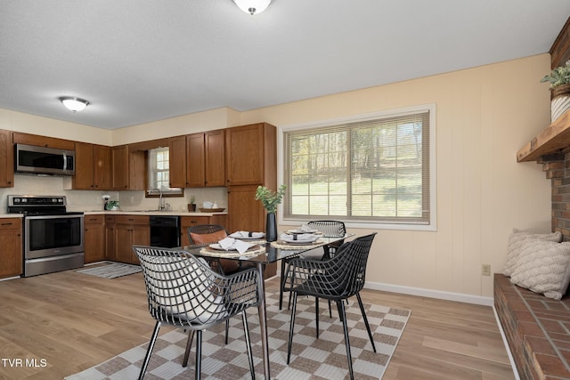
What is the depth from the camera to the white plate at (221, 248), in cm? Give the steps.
Edges: (208, 245), (235, 248)
True span across the line of sight ≈ 18.9 cm
Apparent span = sqrt((235 - 208)^2 + (248 - 245)^2) = 27 px
Focal length ≈ 320 px
Distance = focal length * true span / apparent span = 320 * 18.9 / 27 = 224.0 cm
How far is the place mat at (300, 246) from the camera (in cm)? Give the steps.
Edges: (270, 245), (322, 245)
True span across the line of sight ≈ 38.8 cm
Apparent span = 322 - 270 = 52 px
Distance = focal length * true span / apparent span = 320 * 38.8 / 52 = 238.8 cm
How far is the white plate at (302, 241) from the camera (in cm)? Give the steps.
Edges: (280, 239), (319, 239)
True span across the line of sight ≈ 29.5 cm
Apparent span = 319 - 280 = 39 px
Distance = focal length * true span / apparent span = 320 * 29.5 / 39 = 242.1 cm
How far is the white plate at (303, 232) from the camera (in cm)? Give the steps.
Edges: (286, 234), (315, 230)
True span across the line of sight ≈ 25.7 cm
Apparent span = sqrt((315 - 286)^2 + (234 - 230)^2) = 29 px
Distance = focal length * true span / apparent span = 320 * 25.7 / 29 = 283.6 cm
